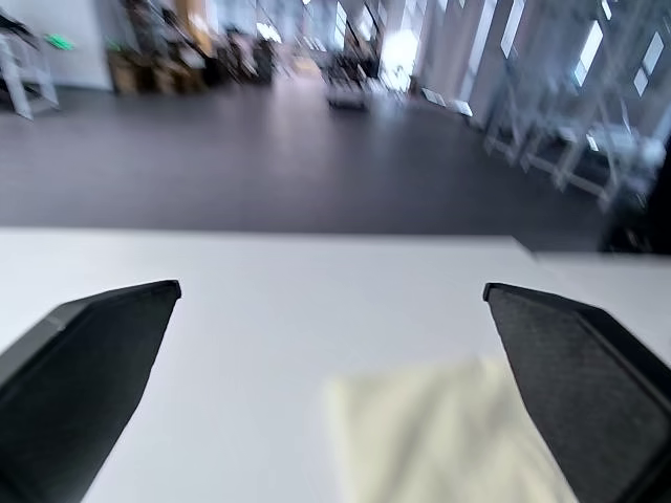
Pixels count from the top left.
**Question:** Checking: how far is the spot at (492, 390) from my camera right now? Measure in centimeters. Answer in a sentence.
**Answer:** Seen from the camera, the spot at (492, 390) lies at a depth of 26.9 cm.

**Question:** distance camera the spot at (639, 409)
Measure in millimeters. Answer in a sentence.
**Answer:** Measured from the camera, the spot at (639, 409) is 50 mm away.

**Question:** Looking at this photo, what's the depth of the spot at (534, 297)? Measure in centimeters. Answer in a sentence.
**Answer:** From the lens, the spot at (534, 297) is about 7.9 cm away.

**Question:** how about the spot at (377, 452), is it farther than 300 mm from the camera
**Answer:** No

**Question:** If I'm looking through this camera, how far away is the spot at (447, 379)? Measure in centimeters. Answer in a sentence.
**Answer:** From where the picture was taken, the spot at (447, 379) is about 27.2 cm away.

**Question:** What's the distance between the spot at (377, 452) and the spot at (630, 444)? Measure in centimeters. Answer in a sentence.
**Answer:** The segment joining the spot at (377, 452) and the spot at (630, 444) has a length of 19.2 cm.

